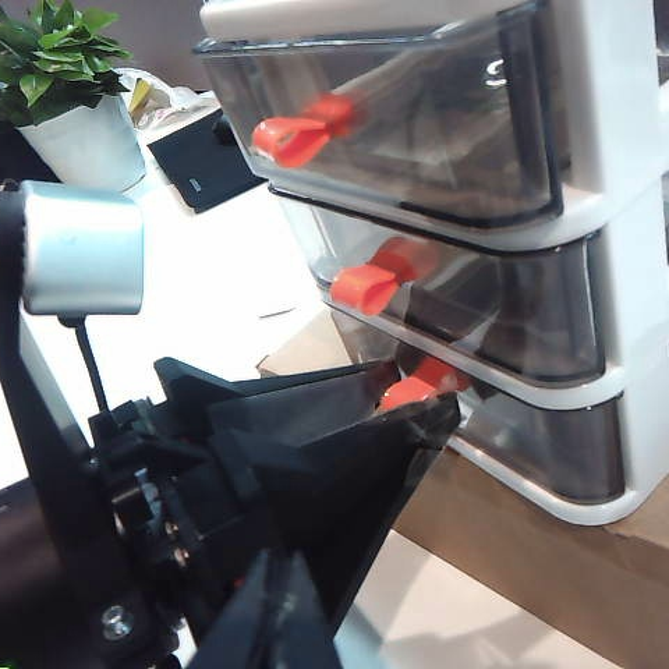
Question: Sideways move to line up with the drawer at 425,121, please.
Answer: right: 26mm

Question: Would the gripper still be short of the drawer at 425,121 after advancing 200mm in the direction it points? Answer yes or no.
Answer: no

